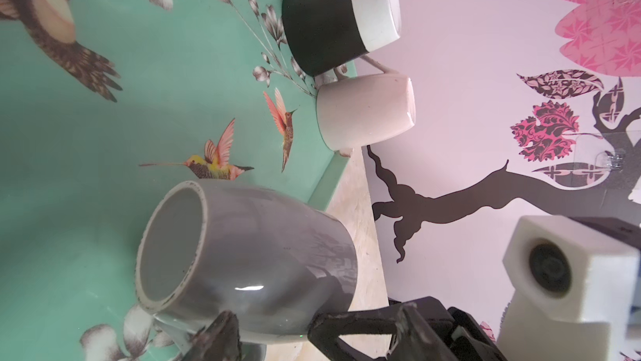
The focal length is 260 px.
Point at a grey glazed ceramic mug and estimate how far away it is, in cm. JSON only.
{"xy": [239, 249], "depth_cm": 10.5}
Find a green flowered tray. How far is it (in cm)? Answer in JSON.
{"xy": [54, 146], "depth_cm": 10.9}
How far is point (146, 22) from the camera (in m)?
0.146
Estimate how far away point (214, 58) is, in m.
0.185
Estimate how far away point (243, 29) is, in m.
0.213
